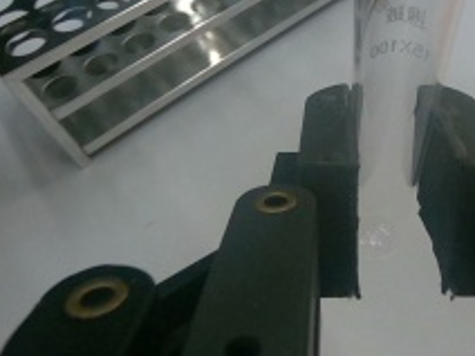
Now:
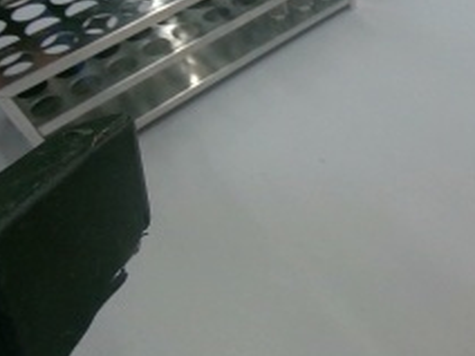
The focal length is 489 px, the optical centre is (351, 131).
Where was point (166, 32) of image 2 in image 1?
[185, 5]
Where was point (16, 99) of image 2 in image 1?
[28, 81]
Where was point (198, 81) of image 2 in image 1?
[219, 59]
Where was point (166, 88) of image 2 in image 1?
[186, 66]
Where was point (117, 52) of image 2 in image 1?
[133, 28]
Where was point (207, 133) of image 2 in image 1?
[230, 114]
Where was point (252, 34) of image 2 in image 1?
[275, 7]
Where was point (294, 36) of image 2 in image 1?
[319, 9]
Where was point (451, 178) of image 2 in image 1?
out of view
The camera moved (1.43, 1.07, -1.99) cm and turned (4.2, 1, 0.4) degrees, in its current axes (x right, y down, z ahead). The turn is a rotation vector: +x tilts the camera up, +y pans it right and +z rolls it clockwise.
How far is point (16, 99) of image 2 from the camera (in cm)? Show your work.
Match in image 1: (28, 81)
Lens distortion: small
Corrected for the turn = (28, 81) rotated by (-4.2, -1, -0.4) degrees = (17, 119)
Parallax in y = 119 - 99 = 20 px
Pixels from centre = 119 - 131 = -12 px
Depth = (focal length × move down - pixels from centre × move ahead) / parallax = (489 × 1.07 - (-12) × (-1.99)) / 20 = (523.23 - 23.88) / 20 = 499.35 / 20 = 25.0 cm
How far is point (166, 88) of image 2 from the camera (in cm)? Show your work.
Match in image 1: (186, 66)
Lens distortion: small
Corrected for the turn = (186, 66) rotated by (-4.2, -1, -0.4) degrees = (177, 103)
Parallax in y = 103 - 88 = 15 px
Pixels from centre = 103 - 131 = -28 px
Depth = (focal length × move down - pixels from centre × move ahead) / parallax = (489 × 1.07 - (-28) × (-1.99)) / 15 = (523.23 - 55.72) / 15 = 467.51 / 15 = 31.2 cm
